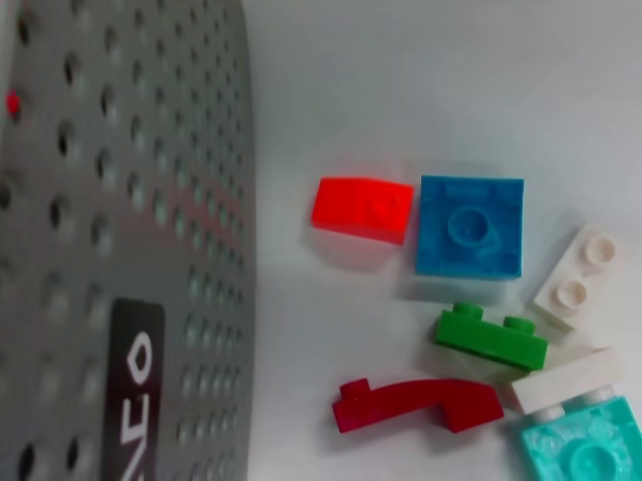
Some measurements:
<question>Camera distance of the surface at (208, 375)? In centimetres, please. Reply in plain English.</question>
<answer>The z-distance from the camera to the surface at (208, 375) is 14.0 cm.</answer>
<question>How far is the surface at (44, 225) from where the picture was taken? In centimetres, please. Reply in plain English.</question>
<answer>The surface at (44, 225) appears at a camera distance of 7.5 cm.</answer>
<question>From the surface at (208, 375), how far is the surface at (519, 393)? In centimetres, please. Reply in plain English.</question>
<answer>The surface at (519, 393) lies at a distance from the surface at (208, 375) of about 9.3 cm.</answer>
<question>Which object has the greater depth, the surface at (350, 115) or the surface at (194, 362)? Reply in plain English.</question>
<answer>Between the surface at (350, 115) and the surface at (194, 362), the object deeper in the scene is the surface at (350, 115).</answer>
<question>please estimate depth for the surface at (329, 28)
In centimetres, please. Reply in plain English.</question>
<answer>In camera coordinates, the surface at (329, 28) has a depth of 22.7 cm.</answer>
